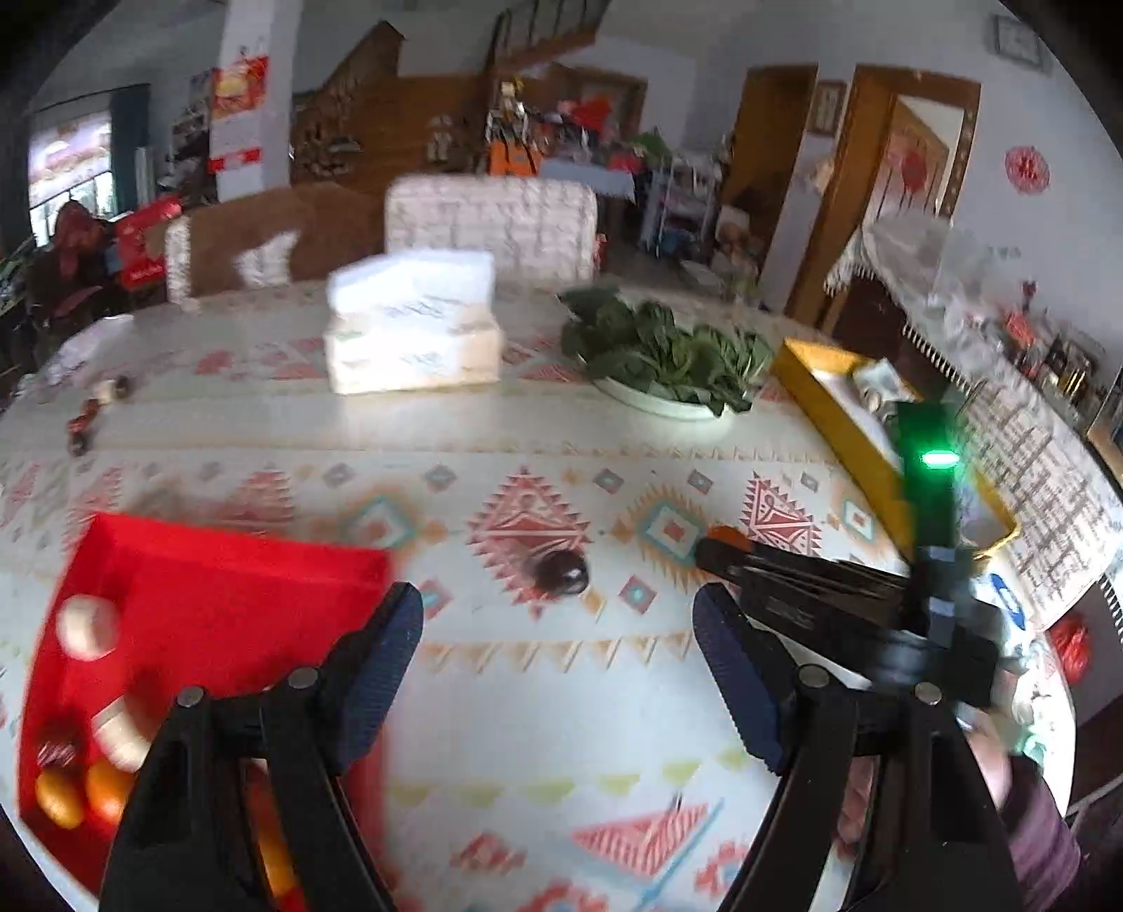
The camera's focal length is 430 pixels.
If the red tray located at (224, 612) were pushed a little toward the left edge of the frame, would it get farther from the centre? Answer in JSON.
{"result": "yes"}
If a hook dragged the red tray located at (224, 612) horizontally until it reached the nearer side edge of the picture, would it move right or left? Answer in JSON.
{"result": "left"}
